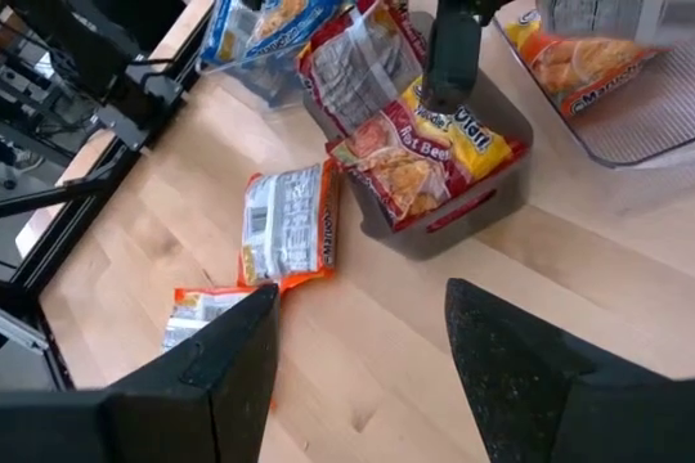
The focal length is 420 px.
Does the robot need to move its hand up or down, as its camera sees things, to point at the orange packet @ (588, 58)?
Answer: Up.
how far do the fingers have to go forward to get to the orange packet @ (588, 58)
Answer: 10.7 inches.
how far is the grey bin @ (498, 180) off the gripper centerline, left or right?
Answer: Right 4.4 inches.
How far into the scene is the grey bin @ (498, 180), counting from the camera?
Answer: 11.6 inches.
sideways move needed to align with the orange packet @ (588, 58)?
Answer: Right 8.0 inches.
